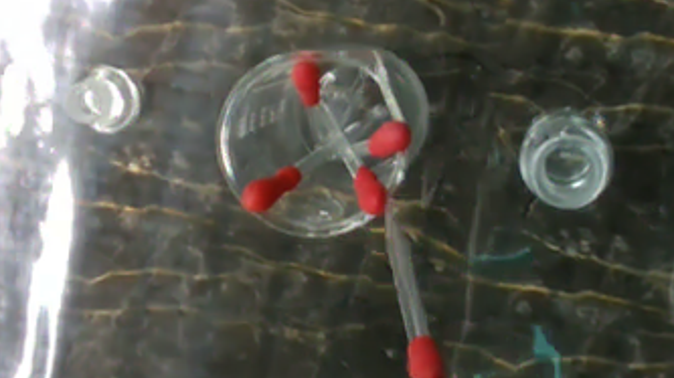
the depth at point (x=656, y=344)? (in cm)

50.0 cm

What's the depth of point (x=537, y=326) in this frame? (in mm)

513 mm

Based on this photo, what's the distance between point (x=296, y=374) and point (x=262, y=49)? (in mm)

192 mm

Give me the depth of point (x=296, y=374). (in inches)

21.8 in

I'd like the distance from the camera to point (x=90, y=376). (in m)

0.584 m

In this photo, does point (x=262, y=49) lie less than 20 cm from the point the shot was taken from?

Nope

